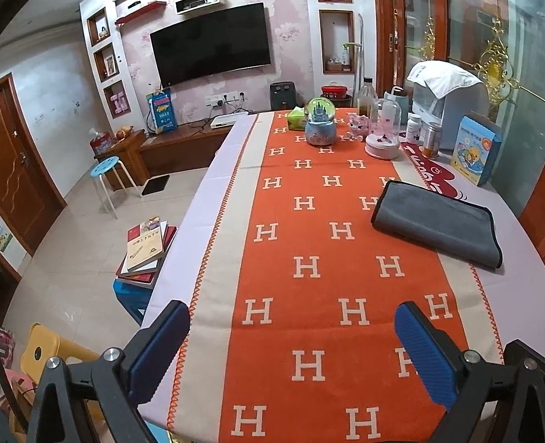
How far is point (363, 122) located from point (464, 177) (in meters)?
0.37

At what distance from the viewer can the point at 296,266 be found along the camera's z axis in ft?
1.40

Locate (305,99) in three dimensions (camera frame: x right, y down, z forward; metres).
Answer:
(0.296, -1.181, 2.141)

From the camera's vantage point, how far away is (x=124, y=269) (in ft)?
2.42

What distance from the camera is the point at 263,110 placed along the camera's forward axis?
89.15 inches

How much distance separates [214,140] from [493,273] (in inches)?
86.93

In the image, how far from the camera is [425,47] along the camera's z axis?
82.4cm

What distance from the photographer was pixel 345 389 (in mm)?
262

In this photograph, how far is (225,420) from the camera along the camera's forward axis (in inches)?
9.77

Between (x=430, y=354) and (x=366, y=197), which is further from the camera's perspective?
(x=366, y=197)

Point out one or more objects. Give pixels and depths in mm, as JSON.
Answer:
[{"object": "pink dome", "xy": [382, 140], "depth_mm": 648}, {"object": "grey towel", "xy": [438, 223], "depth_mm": 429}, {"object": "blue box", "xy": [475, 150], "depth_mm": 494}, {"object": "snow globe", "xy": [319, 126], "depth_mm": 709}, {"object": "orange H-patterned runner", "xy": [323, 266], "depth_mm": 419}, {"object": "blue stool", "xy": [104, 168], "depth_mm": 1766}]

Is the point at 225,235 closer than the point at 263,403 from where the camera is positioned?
No

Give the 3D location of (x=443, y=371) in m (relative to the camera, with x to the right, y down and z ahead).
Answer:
(0.058, 0.052, 0.058)

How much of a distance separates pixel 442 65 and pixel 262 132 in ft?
2.33

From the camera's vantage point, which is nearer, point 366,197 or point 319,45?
point 366,197

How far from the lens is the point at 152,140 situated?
7.419 feet

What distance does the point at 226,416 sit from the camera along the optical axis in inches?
9.95

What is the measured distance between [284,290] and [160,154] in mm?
2329
